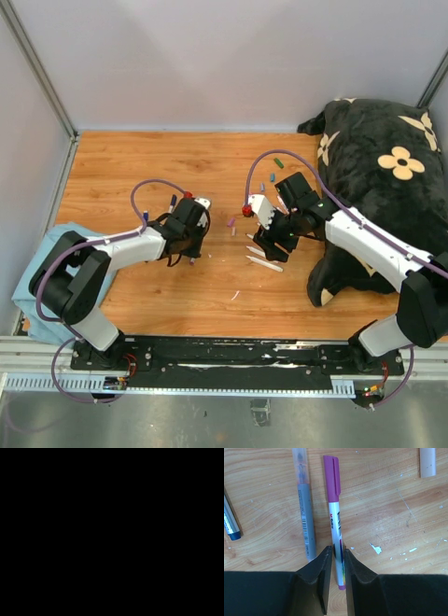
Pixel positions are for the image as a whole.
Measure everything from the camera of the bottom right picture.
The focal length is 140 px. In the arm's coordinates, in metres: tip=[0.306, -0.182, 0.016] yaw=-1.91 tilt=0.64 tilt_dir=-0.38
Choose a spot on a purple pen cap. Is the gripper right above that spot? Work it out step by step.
Purple pen cap: at (332, 476)
Spot straight below the gripper: (337, 550)
Error right in the image ≈ -0.006 m
Error up in the image ≈ 0.074 m
Image right, in the arm's axes = (cos(yaw), sin(yaw)) = (cos(-1.91), sin(-1.91)) = (-0.333, -0.943)
Image up, in the arm's axes = (-sin(yaw), cos(yaw)) = (0.943, -0.333)
Move = error right · image right + error up · image up = -0.006 · (-0.333, -0.943) + 0.074 · (0.943, -0.333) = (0.072, -0.019) m
Target = tip + move = (0.306, -0.182) + (0.072, -0.019) = (0.378, -0.201) m
Length of the move = √(0.072² + (-0.019)²) = 0.074 m
Lined up (within 0.02 m)? 0.074 ≥ 0.02, so no
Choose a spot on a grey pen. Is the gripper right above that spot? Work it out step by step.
Grey pen: at (305, 507)
Spot straight below the gripper: (337, 550)
Error right in the image ≈ -0.031 m
Error up in the image ≈ 0.046 m
Image right, in the arm's axes = (cos(yaw), sin(yaw)) = (cos(-1.91), sin(-1.91)) = (-0.333, -0.943)
Image up, in the arm's axes = (-sin(yaw), cos(yaw)) = (0.943, -0.333)
Move = error right · image right + error up · image up = -0.031 · (-0.333, -0.943) + 0.046 · (0.943, -0.333) = (0.054, 0.014) m
Target = tip + move = (0.306, -0.182) + (0.054, 0.014) = (0.360, -0.168) m
Length of the move = √(0.054² + 0.014²) = 0.056 m
Lined up (within 0.02 m)? 0.056 ≥ 0.02, so no
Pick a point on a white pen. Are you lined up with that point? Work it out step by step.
White pen: at (335, 523)
Spot straight below the gripper: (337, 550)
Error right in the image ≈ -0.002 m
Error up in the image ≈ 0.031 m
Image right, in the arm's axes = (cos(yaw), sin(yaw)) = (cos(-1.91), sin(-1.91)) = (-0.333, -0.943)
Image up, in the arm's axes = (-sin(yaw), cos(yaw)) = (0.943, -0.333)
Move = error right · image right + error up · image up = -0.002 · (-0.333, -0.943) + 0.031 · (0.943, -0.333) = (0.030, -0.008) m
Target = tip + move = (0.306, -0.182) + (0.030, -0.008) = (0.336, -0.190) m
Length of the move = √(0.030² + (-0.008)²) = 0.031 m
Lined up (within 0.02 m)? 0.031 ≥ 0.02, so no
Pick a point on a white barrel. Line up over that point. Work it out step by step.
White barrel: at (427, 462)
Spot straight below the gripper: (337, 550)
Error right in the image ≈ 0.081 m
Error up in the image ≈ 0.089 m
Image right, in the arm's axes = (cos(yaw), sin(yaw)) = (cos(-1.91), sin(-1.91)) = (-0.333, -0.943)
Image up, in the arm's axes = (-sin(yaw), cos(yaw)) = (0.943, -0.333)
Move = error right · image right + error up · image up = 0.081 · (-0.333, -0.943) + 0.089 · (0.943, -0.333) = (0.057, -0.106) m
Target = tip + move = (0.306, -0.182) + (0.057, -0.106) = (0.363, -0.288) m
Length of the move = √(0.057² + (-0.106)²) = 0.120 m
Lined up before the move (within 0.02 m)? 0.120 ≥ 0.02, so no
